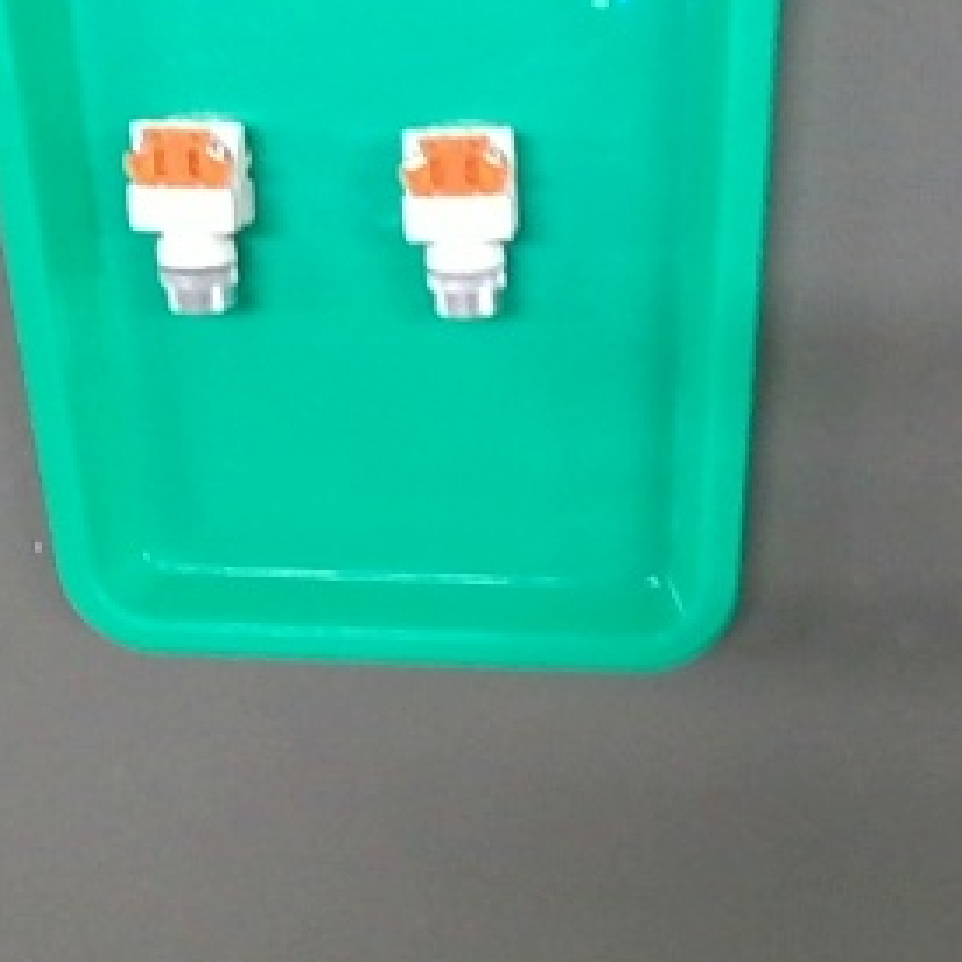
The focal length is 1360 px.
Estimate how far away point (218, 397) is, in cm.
52.3
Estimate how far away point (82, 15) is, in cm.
46.6
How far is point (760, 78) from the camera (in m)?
0.430
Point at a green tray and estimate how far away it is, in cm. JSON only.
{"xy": [313, 474], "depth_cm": 53.3}
